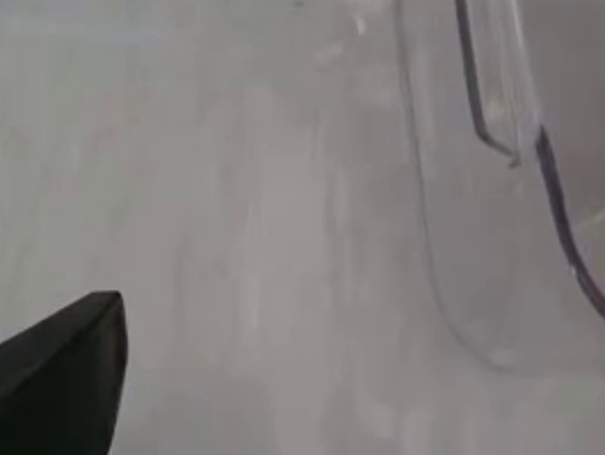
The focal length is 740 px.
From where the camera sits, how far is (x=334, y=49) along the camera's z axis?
0.251m

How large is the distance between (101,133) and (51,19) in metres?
0.044

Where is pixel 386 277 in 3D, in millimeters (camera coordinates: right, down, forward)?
(26, 15, 233)

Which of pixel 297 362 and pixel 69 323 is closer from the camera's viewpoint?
pixel 69 323

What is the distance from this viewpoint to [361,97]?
0.811 ft

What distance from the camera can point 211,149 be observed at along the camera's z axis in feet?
0.777

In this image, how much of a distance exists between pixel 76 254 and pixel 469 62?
0.475 feet

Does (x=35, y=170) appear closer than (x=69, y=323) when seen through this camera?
No

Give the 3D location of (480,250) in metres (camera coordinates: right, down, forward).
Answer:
(0.057, 0.007, 0.239)

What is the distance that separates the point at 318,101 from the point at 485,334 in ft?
0.301

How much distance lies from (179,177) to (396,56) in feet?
0.278

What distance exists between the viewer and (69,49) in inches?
9.44

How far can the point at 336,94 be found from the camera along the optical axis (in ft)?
0.808

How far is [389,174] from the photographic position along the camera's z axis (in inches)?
9.51

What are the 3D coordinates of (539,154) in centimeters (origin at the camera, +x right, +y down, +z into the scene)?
(8.0, -2.5, 25.0)

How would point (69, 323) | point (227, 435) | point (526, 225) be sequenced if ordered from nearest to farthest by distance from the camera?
1. point (69, 323)
2. point (227, 435)
3. point (526, 225)

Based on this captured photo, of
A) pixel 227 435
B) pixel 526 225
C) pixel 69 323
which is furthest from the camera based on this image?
pixel 526 225

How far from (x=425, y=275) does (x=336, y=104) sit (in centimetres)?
6.3

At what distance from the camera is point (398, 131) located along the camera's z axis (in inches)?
9.67

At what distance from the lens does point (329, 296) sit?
0.229 meters

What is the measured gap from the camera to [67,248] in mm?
224

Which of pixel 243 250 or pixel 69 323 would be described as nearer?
pixel 69 323
